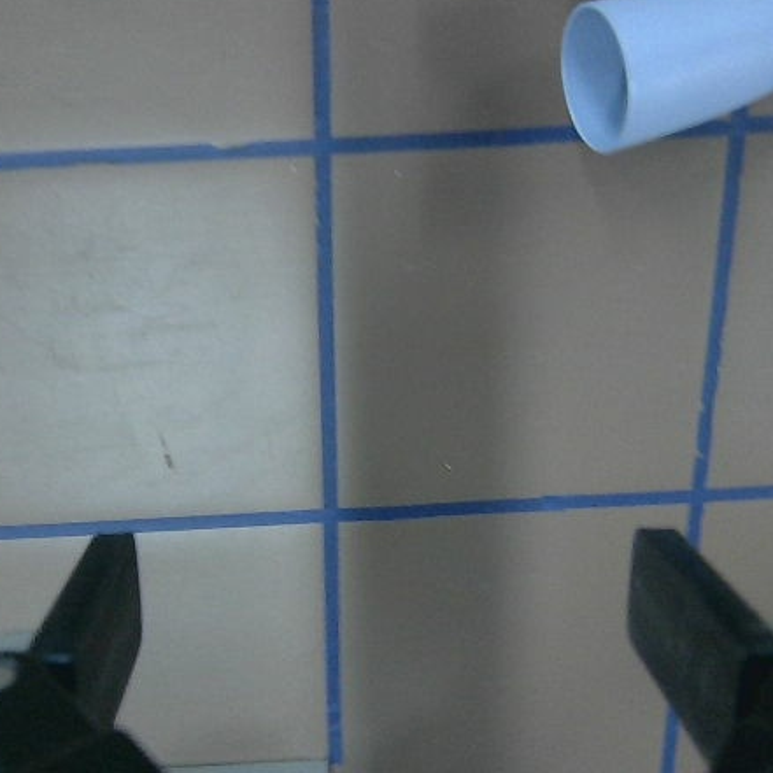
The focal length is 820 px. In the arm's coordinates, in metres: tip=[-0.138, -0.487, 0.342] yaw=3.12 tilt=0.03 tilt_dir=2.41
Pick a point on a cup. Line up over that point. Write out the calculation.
Cup: pixel (658, 62)
Spot straight below the gripper: (341, 283)
Offset right in the picture ≈ 0.153 m
Offset up in the picture ≈ 0.116 m
Picture right, in the arm's axes = (cos(yaw), sin(yaw)) = (cos(3.12), sin(3.12)) = (-1.000, 0.022)
Picture up, in the arm's axes = (-sin(yaw), cos(yaw)) = (-0.022, -1.000)
Move = offset right · picture right + offset up · picture up = 0.153 · (-1.000, 0.022) + 0.116 · (-0.022, -1.000) = (-0.156, -0.113) m
New position = tip + move = (-0.138, -0.487) + (-0.156, -0.113) = (-0.294, -0.600) m
Distance to move = √((-0.156)² + (-0.113)²) = 0.193 m
Lined up before moving (within 0.02 m)? 0.193 ≥ 0.02, so no
